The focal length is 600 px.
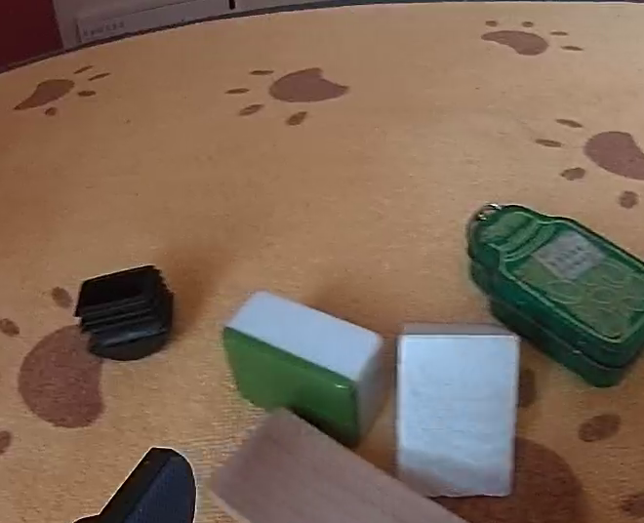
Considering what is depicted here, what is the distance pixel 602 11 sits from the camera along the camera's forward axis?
1.335 feet

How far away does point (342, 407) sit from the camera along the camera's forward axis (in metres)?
0.147

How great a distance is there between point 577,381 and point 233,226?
13.7 centimetres

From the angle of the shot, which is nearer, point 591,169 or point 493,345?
point 493,345

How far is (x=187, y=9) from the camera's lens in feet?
4.664

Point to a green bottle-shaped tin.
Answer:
[569,293]

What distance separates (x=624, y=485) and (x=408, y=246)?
0.112 meters

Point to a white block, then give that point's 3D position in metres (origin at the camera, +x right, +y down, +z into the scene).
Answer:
(456, 404), at (0.033, 0.035, 0.143)

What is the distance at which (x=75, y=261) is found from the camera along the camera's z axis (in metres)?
0.226

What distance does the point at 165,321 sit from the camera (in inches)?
7.16

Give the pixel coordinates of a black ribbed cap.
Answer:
(125, 311)

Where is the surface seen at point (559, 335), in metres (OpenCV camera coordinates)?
(0.068, 0.021, 0.162)

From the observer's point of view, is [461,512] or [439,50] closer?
[461,512]

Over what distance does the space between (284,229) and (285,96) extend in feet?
0.363

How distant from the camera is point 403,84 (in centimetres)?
30.9

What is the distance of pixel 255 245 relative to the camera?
0.222 metres

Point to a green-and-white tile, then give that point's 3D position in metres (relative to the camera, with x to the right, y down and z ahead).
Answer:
(304, 364), at (-0.004, 0.025, 0.145)

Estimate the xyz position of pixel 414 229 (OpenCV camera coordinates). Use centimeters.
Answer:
(3.4, -1.2, 22.1)

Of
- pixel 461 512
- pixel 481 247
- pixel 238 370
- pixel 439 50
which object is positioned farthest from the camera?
pixel 439 50

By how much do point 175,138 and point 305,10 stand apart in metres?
0.182

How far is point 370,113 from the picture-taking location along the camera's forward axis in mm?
288
